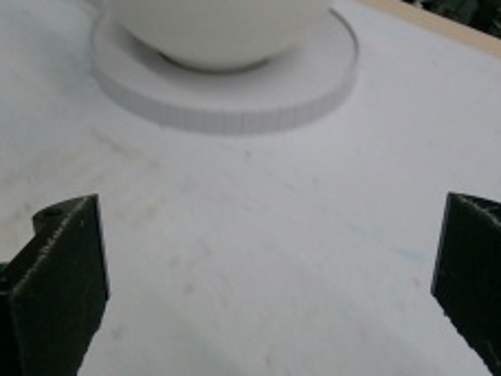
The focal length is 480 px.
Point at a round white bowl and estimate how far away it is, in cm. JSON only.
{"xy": [218, 27], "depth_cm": 22.7}
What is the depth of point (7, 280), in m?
0.075
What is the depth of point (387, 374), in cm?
17.1
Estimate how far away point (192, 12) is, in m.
0.220
